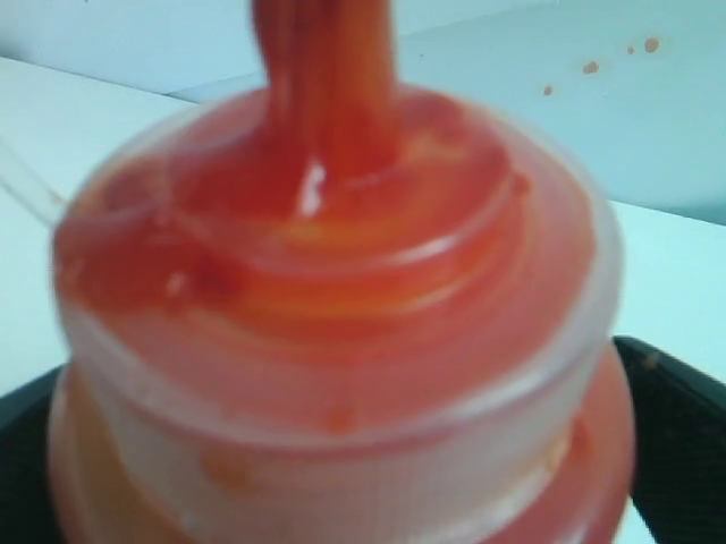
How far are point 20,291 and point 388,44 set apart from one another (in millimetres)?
238

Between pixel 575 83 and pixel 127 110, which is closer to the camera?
pixel 575 83

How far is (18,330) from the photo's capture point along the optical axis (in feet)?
0.85

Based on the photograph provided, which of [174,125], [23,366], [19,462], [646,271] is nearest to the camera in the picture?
[19,462]

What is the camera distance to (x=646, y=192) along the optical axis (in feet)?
1.12

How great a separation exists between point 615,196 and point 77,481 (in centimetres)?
34.4

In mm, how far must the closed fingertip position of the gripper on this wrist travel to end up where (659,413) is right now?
57

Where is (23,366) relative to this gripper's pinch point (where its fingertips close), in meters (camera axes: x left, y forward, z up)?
(0.149, 0.125, -0.017)

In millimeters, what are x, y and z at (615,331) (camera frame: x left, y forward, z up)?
(-121, 269, -39)

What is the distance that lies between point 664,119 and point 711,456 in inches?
11.18

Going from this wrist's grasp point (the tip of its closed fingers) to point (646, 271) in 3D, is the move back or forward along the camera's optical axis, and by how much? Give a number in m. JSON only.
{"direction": "forward", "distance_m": 0.181}

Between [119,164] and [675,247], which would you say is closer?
[675,247]

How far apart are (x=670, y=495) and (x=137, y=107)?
16.87 inches

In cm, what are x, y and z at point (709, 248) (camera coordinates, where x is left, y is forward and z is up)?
(-19.5, 31.7, 0.0)

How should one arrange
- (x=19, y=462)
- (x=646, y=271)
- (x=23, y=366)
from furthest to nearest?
(x=646, y=271) > (x=23, y=366) > (x=19, y=462)

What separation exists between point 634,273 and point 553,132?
0.316ft

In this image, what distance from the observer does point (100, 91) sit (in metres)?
0.44

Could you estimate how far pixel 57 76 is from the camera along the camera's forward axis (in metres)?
0.46

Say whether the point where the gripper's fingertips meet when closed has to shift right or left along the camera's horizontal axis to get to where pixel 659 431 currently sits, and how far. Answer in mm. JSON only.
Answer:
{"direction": "right", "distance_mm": 41}

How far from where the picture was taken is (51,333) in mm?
259

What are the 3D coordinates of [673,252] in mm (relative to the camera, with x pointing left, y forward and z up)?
(-173, 313, -2)

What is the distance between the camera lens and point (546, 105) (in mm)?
326

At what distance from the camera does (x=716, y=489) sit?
0.07 metres

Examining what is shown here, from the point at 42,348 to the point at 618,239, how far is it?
0.30 metres

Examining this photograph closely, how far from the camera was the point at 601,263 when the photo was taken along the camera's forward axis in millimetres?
307

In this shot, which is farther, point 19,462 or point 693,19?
point 693,19

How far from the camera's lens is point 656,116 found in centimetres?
30.9
